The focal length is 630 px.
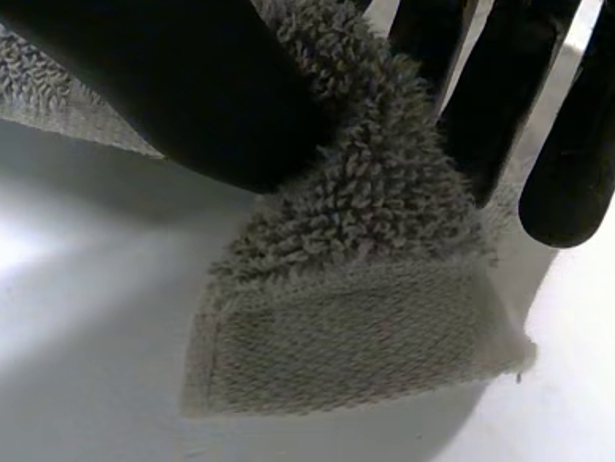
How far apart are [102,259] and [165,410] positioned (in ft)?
0.131

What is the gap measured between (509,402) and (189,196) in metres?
0.110

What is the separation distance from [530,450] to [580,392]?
0.035 meters

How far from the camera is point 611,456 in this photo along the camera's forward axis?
183 mm

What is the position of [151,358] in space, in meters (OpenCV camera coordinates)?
(-0.035, 0.029, 0.145)

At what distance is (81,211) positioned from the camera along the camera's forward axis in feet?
0.524

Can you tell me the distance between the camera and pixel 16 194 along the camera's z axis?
0.157 m

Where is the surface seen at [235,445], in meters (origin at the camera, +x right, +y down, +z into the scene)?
(-0.016, 0.047, 0.140)

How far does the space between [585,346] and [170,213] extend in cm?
14.6

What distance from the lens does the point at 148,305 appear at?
152 millimetres

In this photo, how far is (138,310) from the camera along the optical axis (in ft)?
0.494

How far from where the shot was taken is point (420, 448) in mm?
158

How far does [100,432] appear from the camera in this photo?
0.131m

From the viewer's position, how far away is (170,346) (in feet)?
0.486

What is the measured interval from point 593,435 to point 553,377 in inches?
0.82

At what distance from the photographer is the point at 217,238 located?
0.171 meters

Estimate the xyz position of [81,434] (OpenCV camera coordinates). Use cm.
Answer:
(-4.5, 4.1, 13.0)
